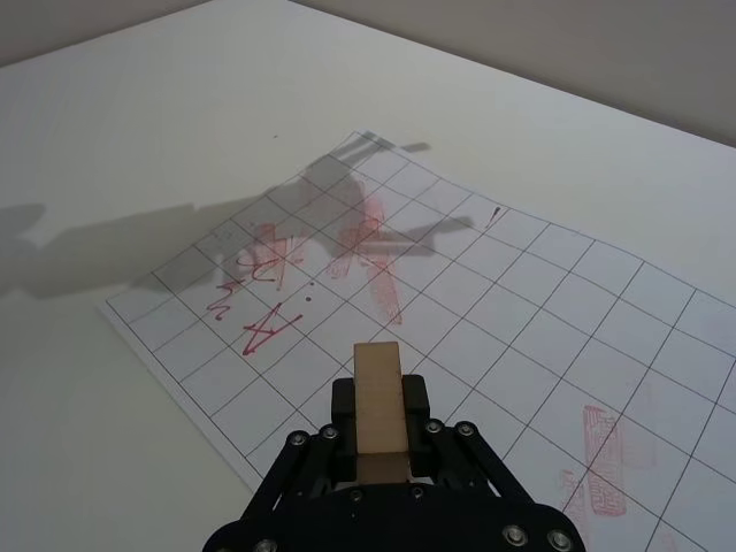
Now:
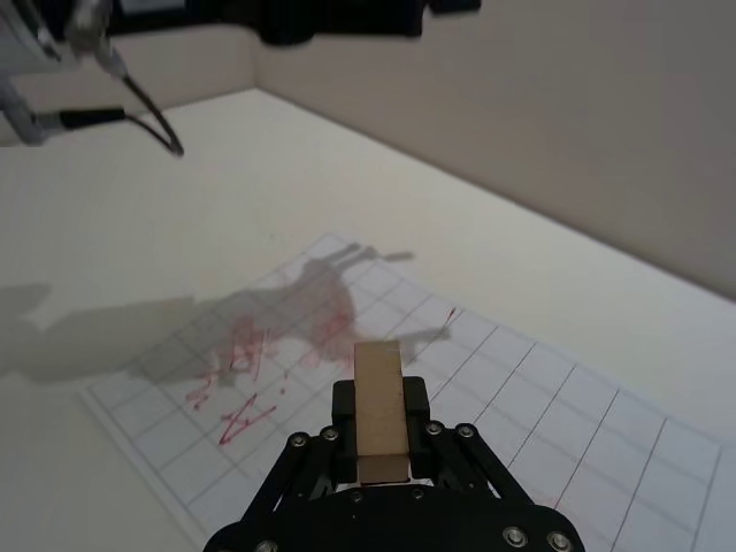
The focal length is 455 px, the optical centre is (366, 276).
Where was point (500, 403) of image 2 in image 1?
[554, 305]
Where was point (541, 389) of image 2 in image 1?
[602, 290]
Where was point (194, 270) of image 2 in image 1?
[211, 179]
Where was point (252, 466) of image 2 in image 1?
[279, 376]
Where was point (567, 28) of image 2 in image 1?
out of view
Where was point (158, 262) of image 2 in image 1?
[172, 173]
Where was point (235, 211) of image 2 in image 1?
[252, 115]
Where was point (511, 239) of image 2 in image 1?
[564, 128]
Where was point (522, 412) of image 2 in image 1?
[580, 315]
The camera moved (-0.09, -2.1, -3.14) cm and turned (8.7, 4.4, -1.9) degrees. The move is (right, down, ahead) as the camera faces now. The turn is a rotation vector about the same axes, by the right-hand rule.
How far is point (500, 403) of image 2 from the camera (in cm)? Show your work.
In image 1: (554, 305)
Lens distortion: small
With the camera's turn undone = (554, 305) rotated by (-8.7, -4.4, 1.9) degrees = (516, 379)
Parallax in y = 379 - 403 = -24 px
Pixels from centre = 379 - 276 = 103 px
Depth = (focal length · move down - pixels from centre · move ahead) / parallax = (455 · (-2.1) - 103 · (-3.14)) / (-24) = (-955.5 - (-323.42)) / (-24) = -632.08 / (-24) = 26.3 cm
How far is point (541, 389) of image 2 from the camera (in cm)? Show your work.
In image 1: (602, 290)
Lens distortion: small
With the camera's turn undone = (602, 290) rotated by (-8.7, -4.4, 1.9) degrees = (561, 365)
Parallax in y = 365 - 389 = -24 px
Pixels from centre = 365 - 276 = 89 px
Depth = (focal length · move down - pixels from centre · move ahead) / parallax = (455 · (-2.1) - 89 · (-3.14)) / (-24) = (-955.5 - (-279.46)) / (-24) = -676.04 / (-24) = 28.2 cm
